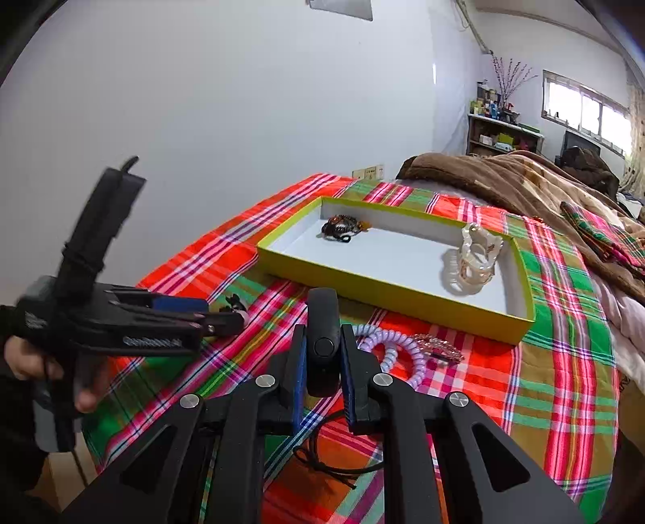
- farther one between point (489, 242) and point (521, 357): Point (489, 242).
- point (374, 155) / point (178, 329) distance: 137.8 centimeters.
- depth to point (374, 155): 126.0 centimeters.
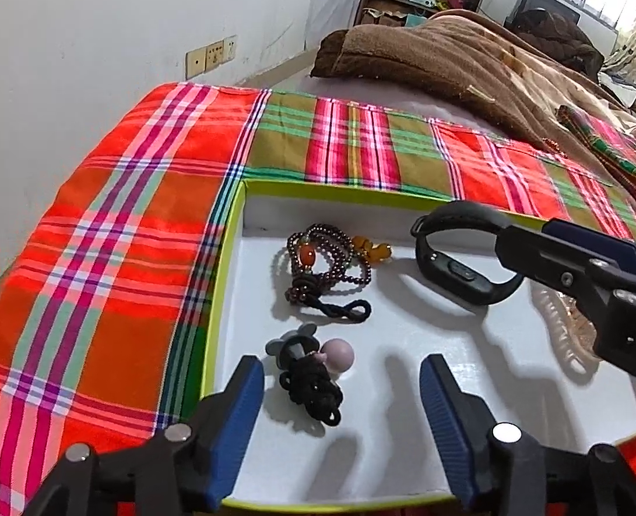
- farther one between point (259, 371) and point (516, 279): Point (516, 279).
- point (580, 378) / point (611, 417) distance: 3.7 centimeters.
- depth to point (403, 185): 24.3 centimeters.
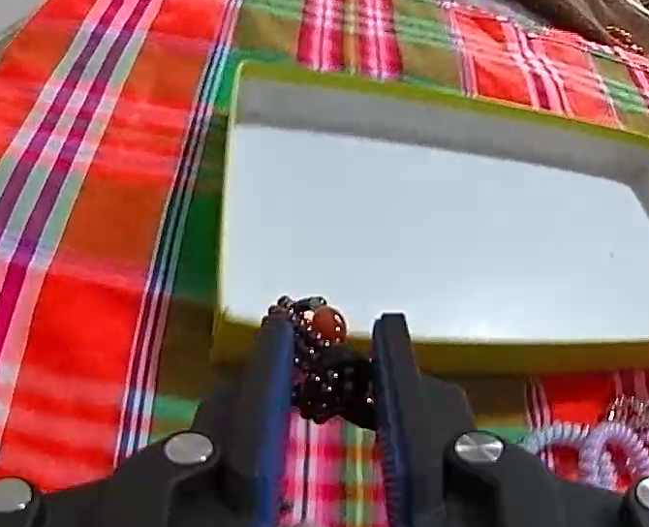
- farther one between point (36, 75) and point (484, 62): Point (484, 62).
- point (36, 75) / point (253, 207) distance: 14.8 centimeters.
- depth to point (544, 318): 27.2 centimeters.
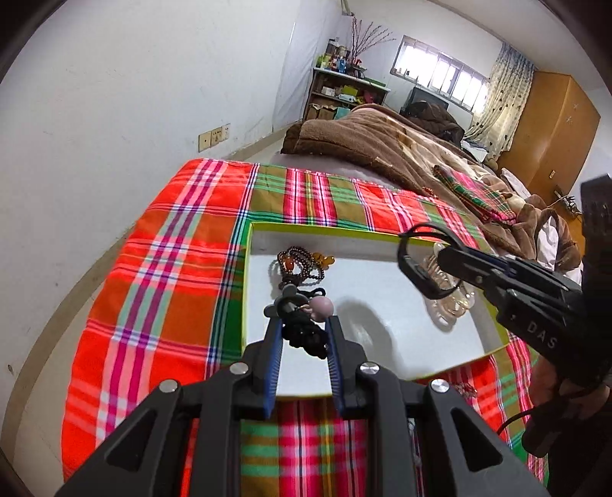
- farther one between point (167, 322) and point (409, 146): Point (409, 146).
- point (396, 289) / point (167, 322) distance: 22.3 centimeters.
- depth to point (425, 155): 79.4 centimeters.
